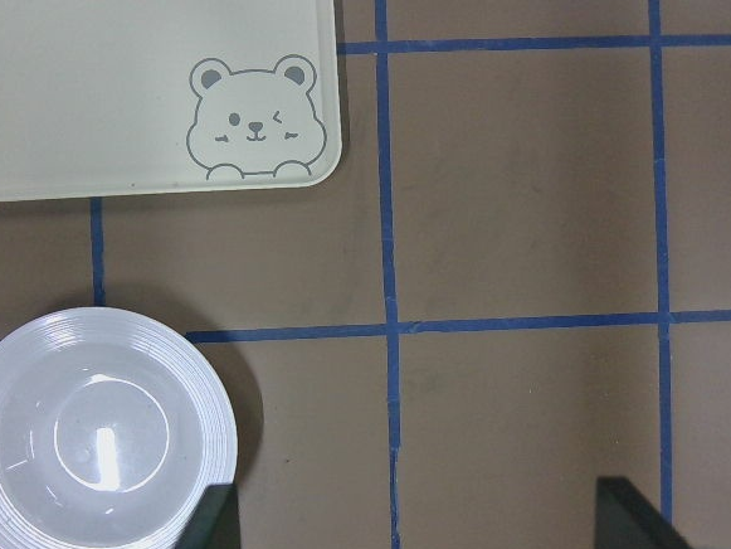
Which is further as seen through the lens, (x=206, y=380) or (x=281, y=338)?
(x=281, y=338)

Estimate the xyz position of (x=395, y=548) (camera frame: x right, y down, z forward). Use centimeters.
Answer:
(2.6, 23.7, 50.4)

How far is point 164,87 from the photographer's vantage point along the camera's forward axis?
19.28 inches

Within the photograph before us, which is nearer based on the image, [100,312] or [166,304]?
[100,312]

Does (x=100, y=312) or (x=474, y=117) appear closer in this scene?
(x=100, y=312)

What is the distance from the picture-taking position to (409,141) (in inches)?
19.64

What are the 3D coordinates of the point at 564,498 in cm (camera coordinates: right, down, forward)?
(17.4, 19.5, 50.7)

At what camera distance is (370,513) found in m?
0.502

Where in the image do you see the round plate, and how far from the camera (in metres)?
(92,458), 0.489 metres

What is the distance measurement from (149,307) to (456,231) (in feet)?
0.880

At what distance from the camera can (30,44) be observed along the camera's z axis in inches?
19.14

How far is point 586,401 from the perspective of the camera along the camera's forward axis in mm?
507

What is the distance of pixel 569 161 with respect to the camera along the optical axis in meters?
0.503

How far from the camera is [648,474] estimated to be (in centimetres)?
50.9

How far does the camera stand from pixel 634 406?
508 mm

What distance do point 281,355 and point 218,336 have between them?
0.182 feet

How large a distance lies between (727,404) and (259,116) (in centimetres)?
47.7

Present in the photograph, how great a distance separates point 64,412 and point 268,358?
17.3cm
